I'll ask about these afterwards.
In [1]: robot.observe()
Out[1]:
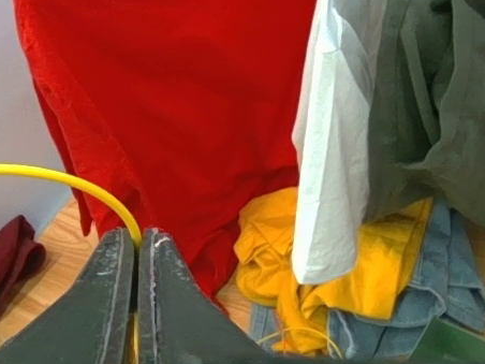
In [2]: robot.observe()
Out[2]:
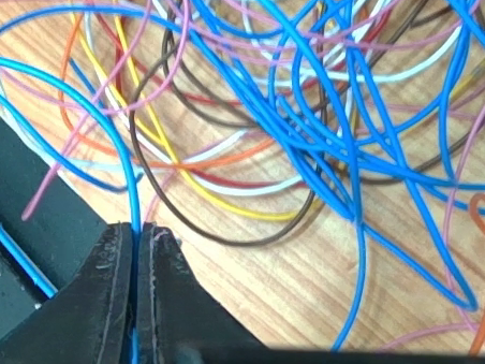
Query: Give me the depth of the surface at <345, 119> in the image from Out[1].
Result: 47.1 cm
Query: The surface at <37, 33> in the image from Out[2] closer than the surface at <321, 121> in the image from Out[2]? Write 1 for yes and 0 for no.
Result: 0
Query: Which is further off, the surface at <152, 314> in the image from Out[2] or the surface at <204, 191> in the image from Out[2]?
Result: the surface at <204, 191> in the image from Out[2]
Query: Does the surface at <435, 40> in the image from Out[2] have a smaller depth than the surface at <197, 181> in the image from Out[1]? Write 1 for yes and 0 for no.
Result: 1
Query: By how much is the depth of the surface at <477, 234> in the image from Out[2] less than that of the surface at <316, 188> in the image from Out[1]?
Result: 27.5 cm
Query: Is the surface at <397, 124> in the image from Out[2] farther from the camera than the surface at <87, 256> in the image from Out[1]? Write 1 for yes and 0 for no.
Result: 0
